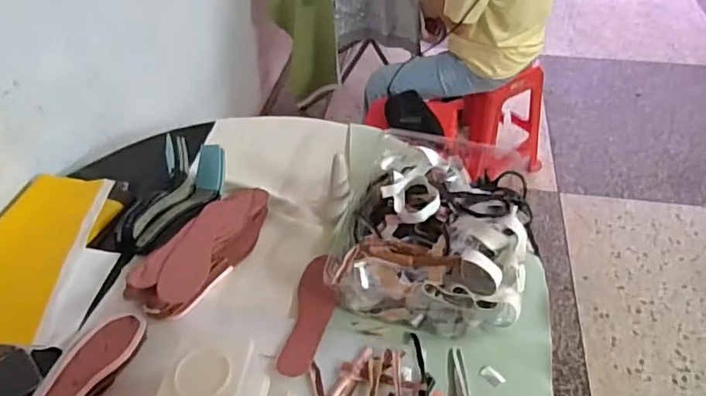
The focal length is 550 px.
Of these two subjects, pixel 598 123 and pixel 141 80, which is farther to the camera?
pixel 598 123

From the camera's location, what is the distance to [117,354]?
75.6cm

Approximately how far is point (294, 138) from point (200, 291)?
0.428 m

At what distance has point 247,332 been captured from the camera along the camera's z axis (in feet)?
2.672

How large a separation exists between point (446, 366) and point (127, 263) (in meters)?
0.543

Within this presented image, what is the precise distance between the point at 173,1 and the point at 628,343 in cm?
161.8

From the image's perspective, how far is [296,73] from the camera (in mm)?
2158

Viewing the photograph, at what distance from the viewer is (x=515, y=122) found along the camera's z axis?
6.972 feet

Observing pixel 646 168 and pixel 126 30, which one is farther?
pixel 646 168

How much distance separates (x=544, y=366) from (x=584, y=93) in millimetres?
1966

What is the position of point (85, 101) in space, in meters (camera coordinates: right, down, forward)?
(-0.582, -0.210, 1.187)

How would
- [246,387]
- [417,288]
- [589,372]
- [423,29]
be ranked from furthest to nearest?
[423,29] > [589,372] > [417,288] > [246,387]

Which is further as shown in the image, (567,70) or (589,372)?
(567,70)

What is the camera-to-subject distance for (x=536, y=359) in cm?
78.9

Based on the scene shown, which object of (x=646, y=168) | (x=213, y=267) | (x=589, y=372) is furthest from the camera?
(x=646, y=168)

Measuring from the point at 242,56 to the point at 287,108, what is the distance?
0.314 meters

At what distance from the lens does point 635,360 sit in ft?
5.065

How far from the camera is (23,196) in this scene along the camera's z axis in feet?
3.239

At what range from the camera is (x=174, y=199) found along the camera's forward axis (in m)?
0.988

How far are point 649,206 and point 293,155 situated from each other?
1.456m

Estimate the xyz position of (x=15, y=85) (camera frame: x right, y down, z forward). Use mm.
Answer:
(-613, -205, 993)

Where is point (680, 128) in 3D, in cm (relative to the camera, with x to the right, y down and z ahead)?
(133.6, -28.6, 223.0)

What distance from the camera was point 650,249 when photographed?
181.1cm
